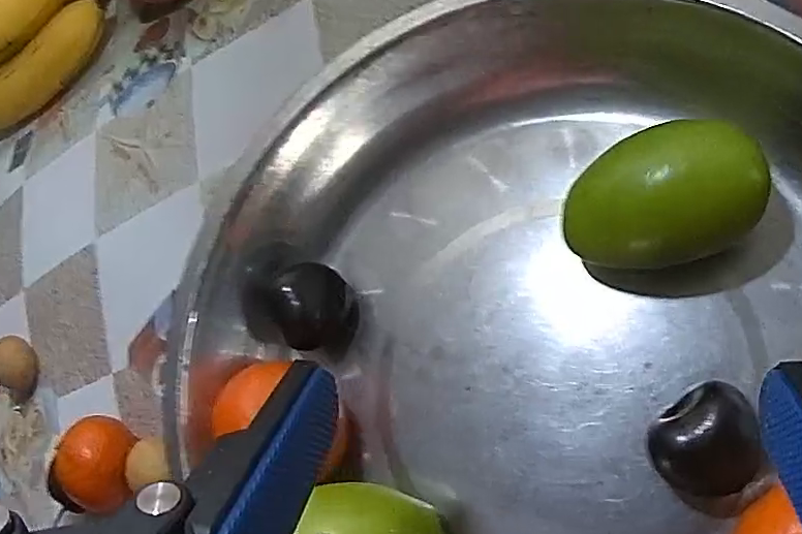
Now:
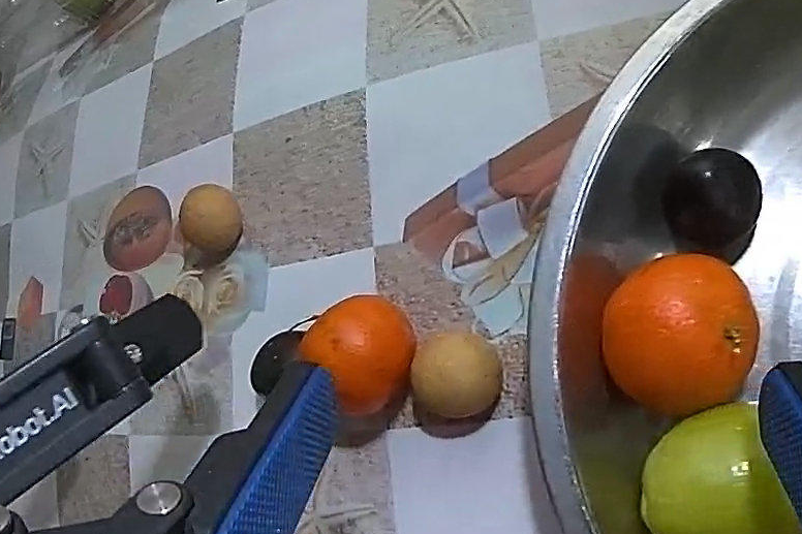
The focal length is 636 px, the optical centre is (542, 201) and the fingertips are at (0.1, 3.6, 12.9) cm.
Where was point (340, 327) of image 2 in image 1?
[73, 442]
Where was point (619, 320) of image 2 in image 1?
[219, 422]
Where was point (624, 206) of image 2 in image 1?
[235, 320]
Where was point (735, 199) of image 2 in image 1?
[317, 303]
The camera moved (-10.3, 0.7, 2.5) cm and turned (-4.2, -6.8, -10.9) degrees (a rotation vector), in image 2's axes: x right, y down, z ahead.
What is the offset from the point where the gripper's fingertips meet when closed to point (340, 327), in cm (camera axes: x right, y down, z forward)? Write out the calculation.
Match in image 1: (73, 442)
Lens distortion: too large to triangulate
Depth ≈ 16.7 cm
Right of the camera ≈ -5.6 cm
Down from the camera ≈ 3.5 cm
From the fingertips = (right, down, depth) - fingertips = (-5.6, 3.5, 16.7) - (0.1, 3.6, 12.9) = (-5.7, -0.1, 3.8) cm
Would closing now pinch that exact spot? no
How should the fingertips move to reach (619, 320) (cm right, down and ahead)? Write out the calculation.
Match in image 1: (219, 422)
Lens distortion: too large to triangulate
Depth ≈ 14.8 cm
Right of the camera = (x - centre x) * depth / focal length = (619 - 542) * 14.8 / 636 = 1.8 cm
Down from the camera = (y - centre y) * depth / focal length = (320 - 201) * 14.8 / 636 = 2.8 cm
From the fingertips = (right, down, depth) - fingertips = (1.8, 2.8, 14.8) - (0.1, 3.6, 12.9) = (1.7, -0.8, 1.9) cm
Would closing now pinch that exact spot? no
